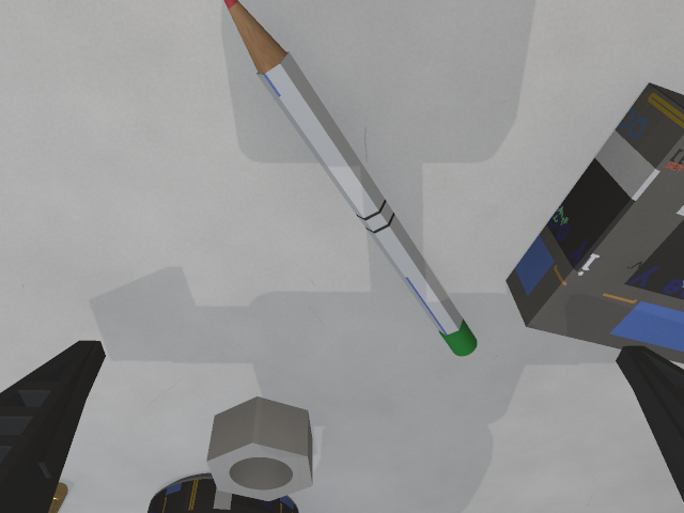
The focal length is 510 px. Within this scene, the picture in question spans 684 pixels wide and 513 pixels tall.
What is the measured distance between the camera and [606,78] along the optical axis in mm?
128

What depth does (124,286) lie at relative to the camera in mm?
163

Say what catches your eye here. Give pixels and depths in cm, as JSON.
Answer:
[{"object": "nut", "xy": [262, 438], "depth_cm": 18.9}, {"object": "box", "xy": [663, 239], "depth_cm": 13.2}, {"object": "pencil", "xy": [350, 175], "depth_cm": 13.2}]

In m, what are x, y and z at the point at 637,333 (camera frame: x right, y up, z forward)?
(0.086, -0.023, 0.154)

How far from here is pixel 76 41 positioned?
11.6 cm

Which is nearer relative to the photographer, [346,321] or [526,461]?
[346,321]

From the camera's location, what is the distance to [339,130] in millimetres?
128

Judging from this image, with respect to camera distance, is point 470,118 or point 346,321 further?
point 346,321

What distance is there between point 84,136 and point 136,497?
0.637 feet

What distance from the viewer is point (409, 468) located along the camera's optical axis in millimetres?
240

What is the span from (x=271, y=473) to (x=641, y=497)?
0.620ft

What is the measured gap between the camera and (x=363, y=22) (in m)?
0.12

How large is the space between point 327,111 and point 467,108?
0.04m

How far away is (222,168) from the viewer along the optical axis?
0.14 meters

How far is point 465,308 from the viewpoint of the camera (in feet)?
0.58

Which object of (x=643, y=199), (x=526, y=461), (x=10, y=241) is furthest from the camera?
(x=526, y=461)

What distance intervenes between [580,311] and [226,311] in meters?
0.11

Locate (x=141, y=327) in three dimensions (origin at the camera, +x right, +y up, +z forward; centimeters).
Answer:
(-6.9, -2.5, 17.5)
